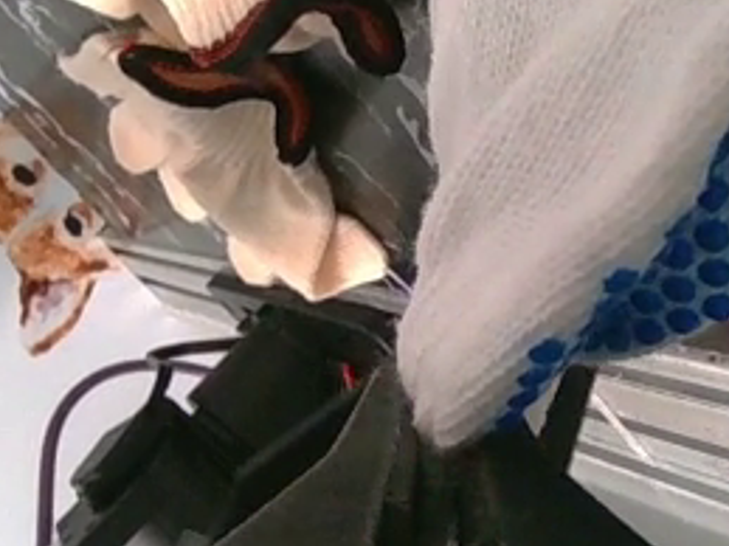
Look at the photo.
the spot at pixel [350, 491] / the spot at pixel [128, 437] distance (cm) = 40
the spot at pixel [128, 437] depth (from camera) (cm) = 48
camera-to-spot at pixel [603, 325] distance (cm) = 12
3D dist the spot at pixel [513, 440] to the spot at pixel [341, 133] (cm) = 23
